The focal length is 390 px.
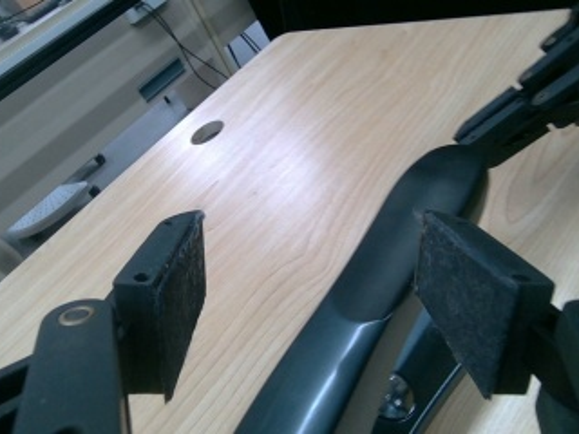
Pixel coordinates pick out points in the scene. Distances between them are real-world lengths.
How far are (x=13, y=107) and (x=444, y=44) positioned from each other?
1312 millimetres

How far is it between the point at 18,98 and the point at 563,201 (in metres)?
1.458

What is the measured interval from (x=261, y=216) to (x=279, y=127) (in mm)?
139

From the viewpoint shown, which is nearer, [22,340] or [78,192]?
[22,340]

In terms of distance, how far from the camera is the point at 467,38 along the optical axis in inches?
16.62

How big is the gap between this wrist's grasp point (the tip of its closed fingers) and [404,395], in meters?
0.128

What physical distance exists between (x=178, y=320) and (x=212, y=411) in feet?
0.654

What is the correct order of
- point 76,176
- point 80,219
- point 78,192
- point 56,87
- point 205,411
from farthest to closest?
1. point 76,176
2. point 78,192
3. point 56,87
4. point 80,219
5. point 205,411

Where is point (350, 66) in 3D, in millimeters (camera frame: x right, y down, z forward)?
(73, -185, 484)

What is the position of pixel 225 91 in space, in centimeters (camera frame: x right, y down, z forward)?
(-9.7, -18.9, 58.6)

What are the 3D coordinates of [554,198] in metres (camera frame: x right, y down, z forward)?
(0.169, -0.012, 0.257)

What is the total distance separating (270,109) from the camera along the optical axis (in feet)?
1.604

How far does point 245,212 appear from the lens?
1.217ft

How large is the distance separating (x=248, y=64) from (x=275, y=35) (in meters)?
0.922

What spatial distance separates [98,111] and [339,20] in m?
0.933

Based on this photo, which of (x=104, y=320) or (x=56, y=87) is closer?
(x=104, y=320)

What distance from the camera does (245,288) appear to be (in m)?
0.307

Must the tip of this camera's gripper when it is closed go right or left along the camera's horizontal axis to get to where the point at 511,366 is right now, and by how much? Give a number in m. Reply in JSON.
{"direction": "right", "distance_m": 0.036}

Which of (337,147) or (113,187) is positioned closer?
(337,147)

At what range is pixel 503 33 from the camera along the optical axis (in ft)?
1.322

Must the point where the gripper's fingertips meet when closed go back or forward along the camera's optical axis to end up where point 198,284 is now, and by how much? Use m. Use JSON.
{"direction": "back", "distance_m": 0.019}

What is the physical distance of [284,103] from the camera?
0.484 meters

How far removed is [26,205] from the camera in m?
1.309

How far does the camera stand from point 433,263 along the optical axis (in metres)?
0.094

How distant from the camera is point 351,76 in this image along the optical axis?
46.3 centimetres

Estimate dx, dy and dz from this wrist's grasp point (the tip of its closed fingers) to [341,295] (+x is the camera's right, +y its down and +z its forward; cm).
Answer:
(1.6, 2.3, 3.8)

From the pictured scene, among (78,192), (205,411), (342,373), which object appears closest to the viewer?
(342,373)
